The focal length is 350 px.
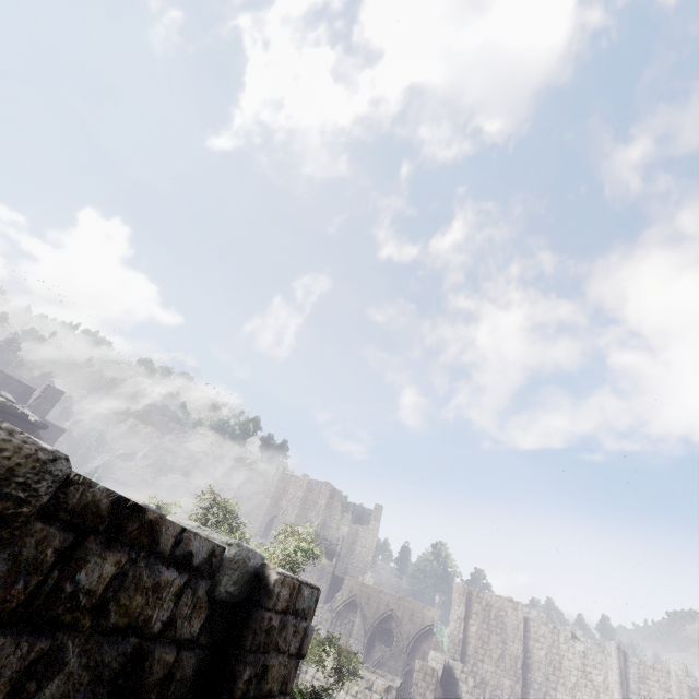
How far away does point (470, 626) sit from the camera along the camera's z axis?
33.4m

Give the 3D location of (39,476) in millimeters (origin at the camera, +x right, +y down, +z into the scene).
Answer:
(-1651, 678, 1863)

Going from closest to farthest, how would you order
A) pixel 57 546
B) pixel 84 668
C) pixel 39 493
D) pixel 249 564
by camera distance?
1. pixel 39 493
2. pixel 57 546
3. pixel 84 668
4. pixel 249 564

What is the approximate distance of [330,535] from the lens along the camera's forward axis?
54.6m

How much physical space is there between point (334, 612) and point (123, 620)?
42.4 m

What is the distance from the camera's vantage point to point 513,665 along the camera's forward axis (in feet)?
100

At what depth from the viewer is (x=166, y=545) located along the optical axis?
8.82ft

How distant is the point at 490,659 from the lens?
31.5m

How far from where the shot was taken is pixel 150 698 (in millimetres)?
2605

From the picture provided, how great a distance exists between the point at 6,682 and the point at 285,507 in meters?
65.0

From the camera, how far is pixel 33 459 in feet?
6.02

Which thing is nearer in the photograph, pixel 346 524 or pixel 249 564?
pixel 249 564

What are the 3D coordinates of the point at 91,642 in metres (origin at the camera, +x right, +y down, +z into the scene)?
(-1.63, 1.85, 2.20)

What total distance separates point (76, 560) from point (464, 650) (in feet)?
139

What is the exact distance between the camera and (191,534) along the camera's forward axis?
2910mm

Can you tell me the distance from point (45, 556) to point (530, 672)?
42621mm

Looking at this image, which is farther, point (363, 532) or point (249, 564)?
point (363, 532)

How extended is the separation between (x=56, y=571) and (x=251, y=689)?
2.37m

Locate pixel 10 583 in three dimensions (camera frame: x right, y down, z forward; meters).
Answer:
(-1.76, 1.22, 1.82)

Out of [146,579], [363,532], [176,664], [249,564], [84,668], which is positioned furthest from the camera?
[363,532]

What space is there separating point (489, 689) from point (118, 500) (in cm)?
4228

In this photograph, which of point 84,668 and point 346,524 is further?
point 346,524

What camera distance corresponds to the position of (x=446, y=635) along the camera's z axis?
4628 centimetres
